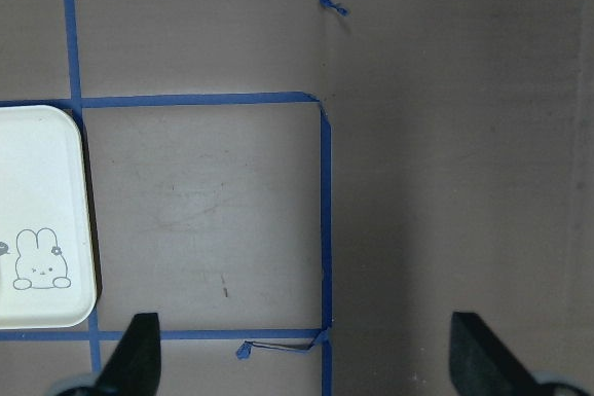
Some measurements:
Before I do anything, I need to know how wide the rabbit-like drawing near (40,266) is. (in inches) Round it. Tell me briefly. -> The real-world width of the rabbit-like drawing near (40,266) is close to 2 in.
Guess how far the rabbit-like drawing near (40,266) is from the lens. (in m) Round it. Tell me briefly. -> From the viewpoint of this photo, the rabbit-like drawing near (40,266) is 0.48 m away.
